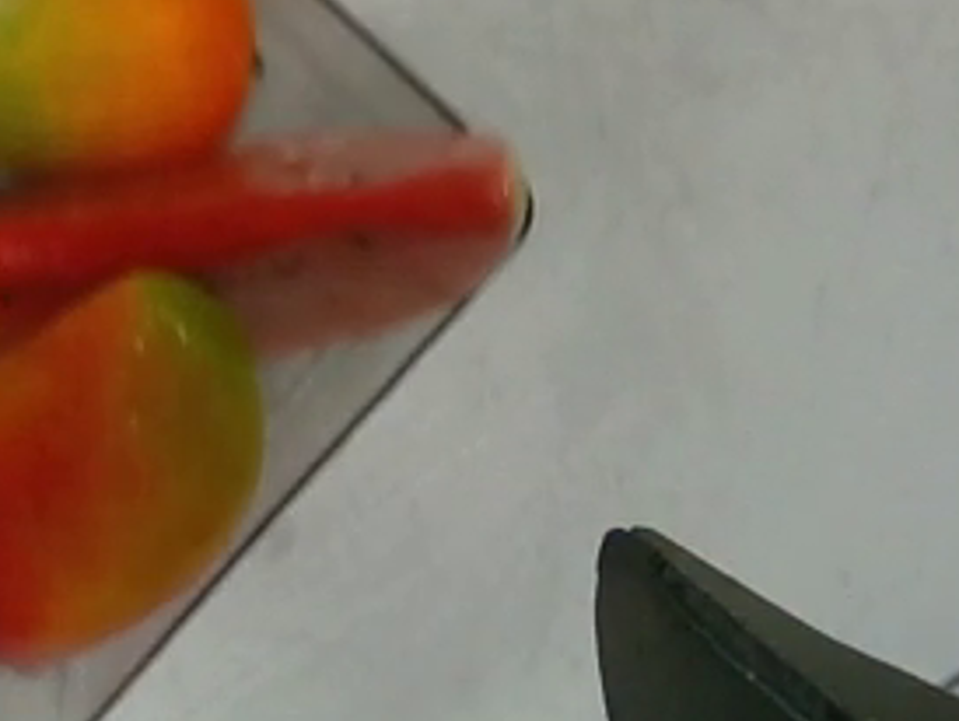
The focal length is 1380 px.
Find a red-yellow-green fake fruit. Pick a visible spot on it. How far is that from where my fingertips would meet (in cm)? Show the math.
Where the fingertips would meet: at (230, 552), depth ≈ 14.9 cm
Red-yellow-green fake fruit: at (85, 467), depth ≈ 23.6 cm
Forward = object depth − fingertip depth = 23.6 − 14.9 = 8.7 cm
Right of the fingertips ≈ -2.8 cm
Down from the fingertips ≈ -0.5 cm
Total distance = √(forward² + right² + down²) = √(8.7² + (-2.8)² + (-0.5)²) = 9.2 cm
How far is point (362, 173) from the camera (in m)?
0.231
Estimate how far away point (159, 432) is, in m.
0.235
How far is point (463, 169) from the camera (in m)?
0.222
